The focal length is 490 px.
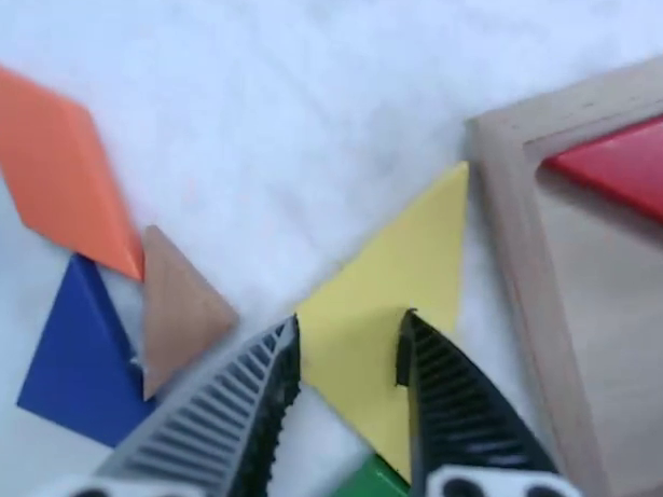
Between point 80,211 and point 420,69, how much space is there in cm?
9.2

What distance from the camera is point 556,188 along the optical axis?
124 millimetres

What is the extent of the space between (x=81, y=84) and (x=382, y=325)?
3.96 inches

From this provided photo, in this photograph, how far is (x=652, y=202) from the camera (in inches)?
4.66

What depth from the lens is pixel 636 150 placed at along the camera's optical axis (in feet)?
0.384

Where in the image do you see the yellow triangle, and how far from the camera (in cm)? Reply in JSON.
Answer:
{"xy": [409, 274], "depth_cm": 13.0}

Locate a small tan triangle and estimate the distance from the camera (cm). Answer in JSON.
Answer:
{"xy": [178, 306], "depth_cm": 12.7}

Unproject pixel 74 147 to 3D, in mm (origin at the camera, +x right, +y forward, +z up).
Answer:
(-63, 119, 25)

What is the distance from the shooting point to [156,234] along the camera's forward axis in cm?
12.4

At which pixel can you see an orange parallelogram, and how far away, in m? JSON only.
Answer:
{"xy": [58, 166], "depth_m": 0.120}

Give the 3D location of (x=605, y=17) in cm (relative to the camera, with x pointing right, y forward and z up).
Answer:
(6.6, 11.7, 5.5)

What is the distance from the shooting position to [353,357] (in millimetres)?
134

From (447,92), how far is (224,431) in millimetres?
93

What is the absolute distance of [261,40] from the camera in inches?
4.80

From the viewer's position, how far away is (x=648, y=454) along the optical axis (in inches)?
5.32

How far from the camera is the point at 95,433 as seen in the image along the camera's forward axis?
0.131 meters

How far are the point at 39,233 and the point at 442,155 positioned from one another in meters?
0.104

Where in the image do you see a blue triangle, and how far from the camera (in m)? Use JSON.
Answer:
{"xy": [76, 366], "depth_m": 0.128}

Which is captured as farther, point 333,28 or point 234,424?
point 333,28
